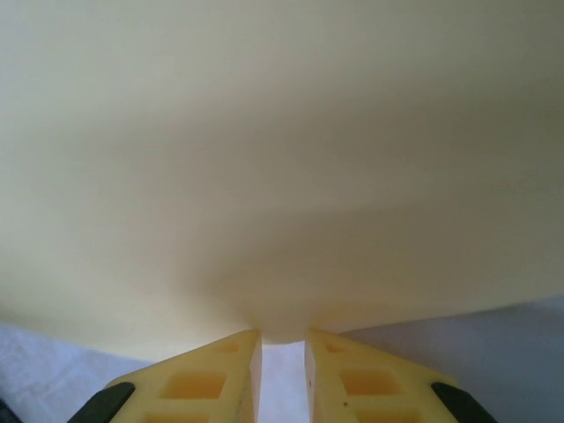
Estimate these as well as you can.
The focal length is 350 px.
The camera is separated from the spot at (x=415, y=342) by 81 mm.
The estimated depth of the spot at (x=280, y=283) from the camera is 99 mm.
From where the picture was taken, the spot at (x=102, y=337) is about 171 mm away.
